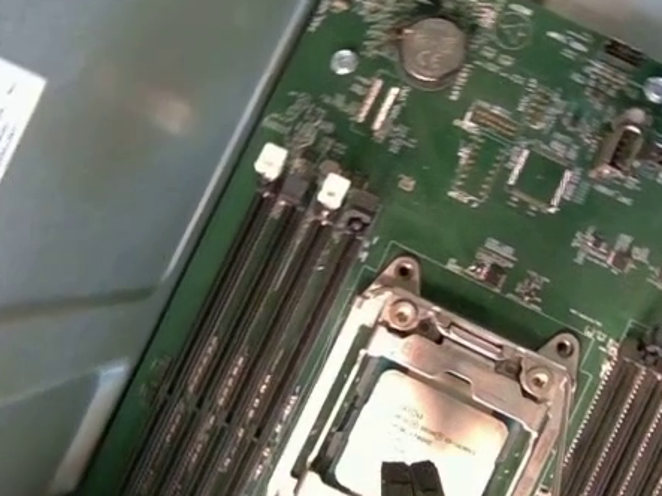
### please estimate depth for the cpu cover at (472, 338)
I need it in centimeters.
approx. 17.8 centimeters

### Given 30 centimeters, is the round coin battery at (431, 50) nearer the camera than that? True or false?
true

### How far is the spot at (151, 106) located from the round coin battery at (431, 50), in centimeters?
approx. 9.3 centimeters

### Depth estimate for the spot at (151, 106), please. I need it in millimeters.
approx. 129 millimeters

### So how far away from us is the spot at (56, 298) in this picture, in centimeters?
approx. 12.8 centimeters

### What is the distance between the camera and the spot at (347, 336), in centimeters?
approx. 18.6 centimeters

